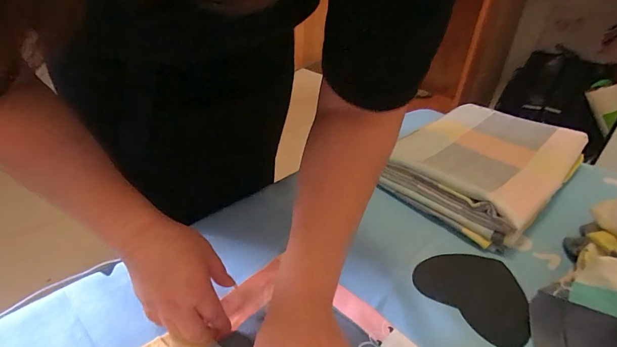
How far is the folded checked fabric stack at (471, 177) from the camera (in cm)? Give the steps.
Edge pixels: (400, 138), (536, 217)
Real size ≈ 28.9 cm
Apparent size = √((536 - 400)² + (217 - 138)²) = 157 px
Focal length ≈ 350 px
Distance = focal length × real size / apparent size = 350 × 28.9 / 157 = 64.4 cm
